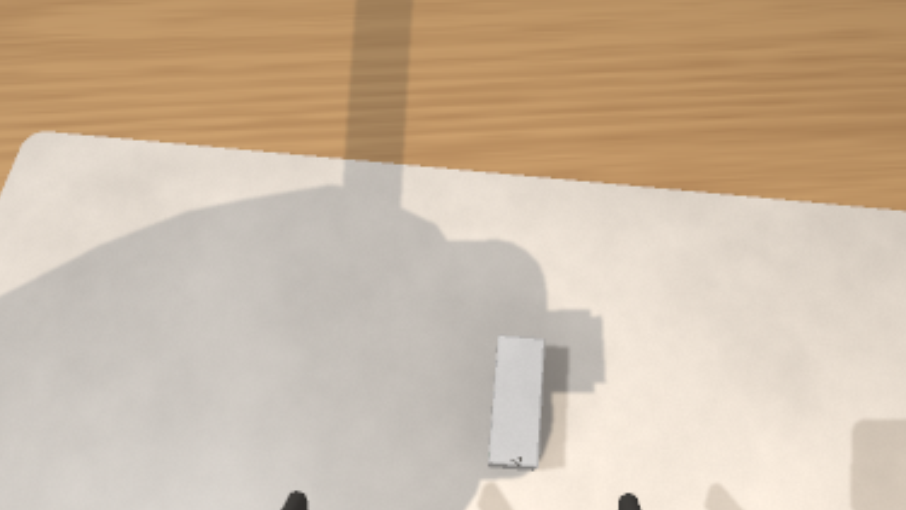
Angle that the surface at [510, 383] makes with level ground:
0°
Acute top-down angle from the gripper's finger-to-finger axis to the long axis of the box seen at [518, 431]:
86°
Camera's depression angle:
66°
